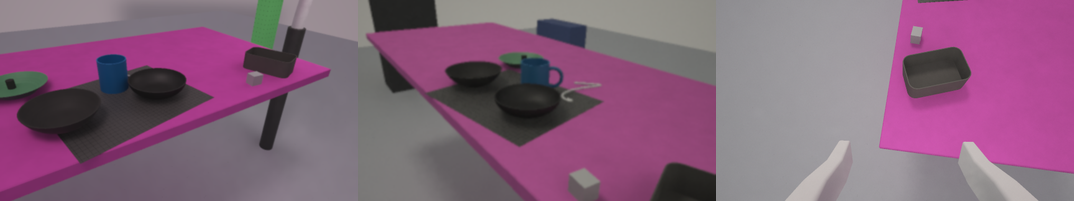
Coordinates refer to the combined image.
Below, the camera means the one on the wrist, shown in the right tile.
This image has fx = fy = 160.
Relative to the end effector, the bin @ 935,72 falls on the right.
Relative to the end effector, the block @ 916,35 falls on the right.
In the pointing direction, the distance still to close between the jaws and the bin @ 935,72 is 31.8 centimetres.
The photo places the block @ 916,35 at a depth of 44.1 centimetres.
